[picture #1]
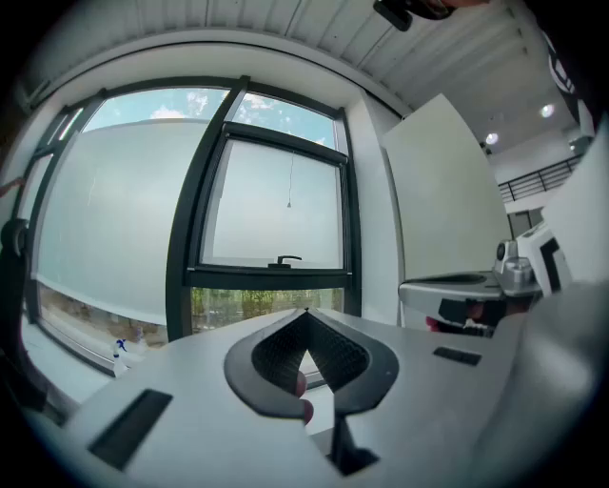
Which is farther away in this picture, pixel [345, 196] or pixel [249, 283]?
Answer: pixel [345, 196]
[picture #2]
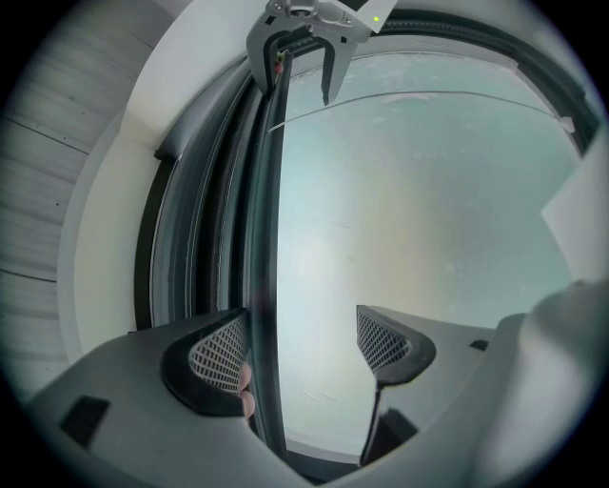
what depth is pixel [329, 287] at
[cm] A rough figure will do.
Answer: 14 centimeters
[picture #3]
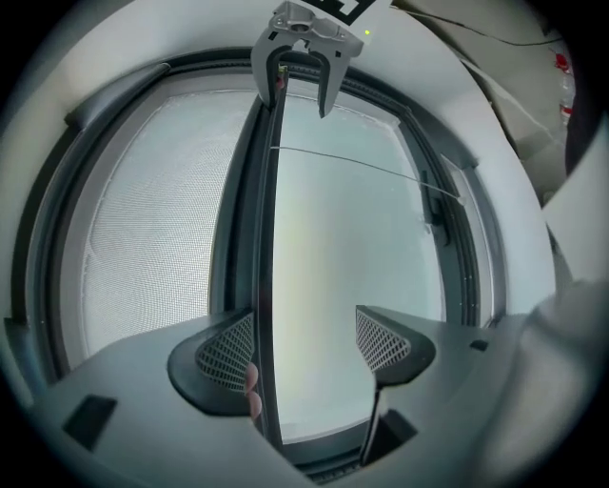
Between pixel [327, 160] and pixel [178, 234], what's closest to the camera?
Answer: pixel [178, 234]
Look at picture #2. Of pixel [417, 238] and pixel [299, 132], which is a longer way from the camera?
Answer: pixel [299, 132]
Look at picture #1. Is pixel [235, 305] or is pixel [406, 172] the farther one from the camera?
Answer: pixel [235, 305]
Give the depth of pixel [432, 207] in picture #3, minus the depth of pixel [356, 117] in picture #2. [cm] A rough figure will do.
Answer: 10 centimeters
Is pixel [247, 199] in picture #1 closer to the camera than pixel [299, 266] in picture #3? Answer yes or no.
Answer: no
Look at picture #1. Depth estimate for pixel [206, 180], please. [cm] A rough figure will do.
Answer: 59 centimeters
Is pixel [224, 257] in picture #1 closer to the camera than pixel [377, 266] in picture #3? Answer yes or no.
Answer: no
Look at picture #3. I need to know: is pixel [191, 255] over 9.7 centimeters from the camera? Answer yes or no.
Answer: yes
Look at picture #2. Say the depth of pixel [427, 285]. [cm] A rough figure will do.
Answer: 10 centimeters
